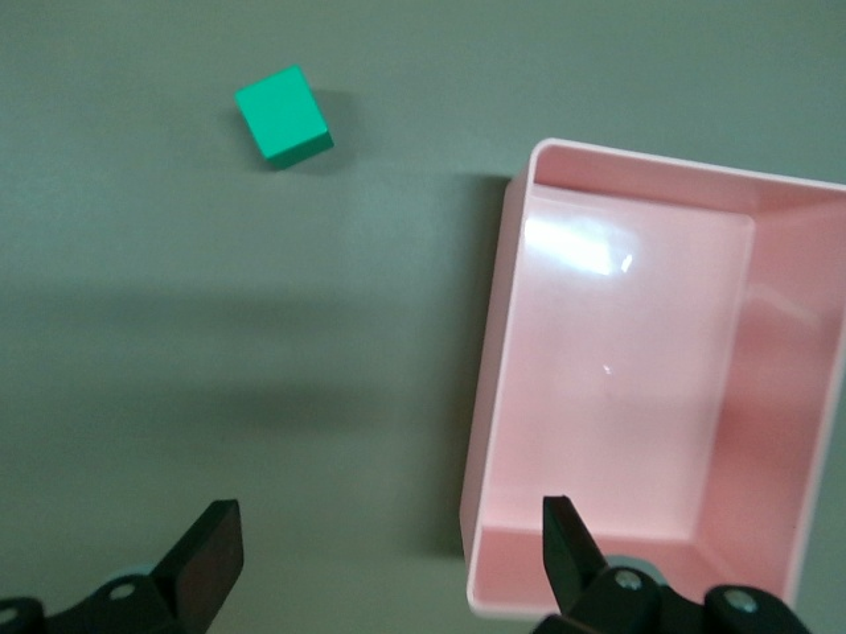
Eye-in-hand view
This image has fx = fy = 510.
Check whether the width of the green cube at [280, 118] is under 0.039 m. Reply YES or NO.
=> NO
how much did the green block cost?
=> can't tell from the photo
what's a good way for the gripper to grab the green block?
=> squeeze two opposite sides gently
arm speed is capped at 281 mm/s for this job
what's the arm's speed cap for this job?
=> 281 mm/s
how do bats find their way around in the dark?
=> many bats make high-pitched calls and listen for the echoes.
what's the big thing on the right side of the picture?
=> an empty pink open-top bin
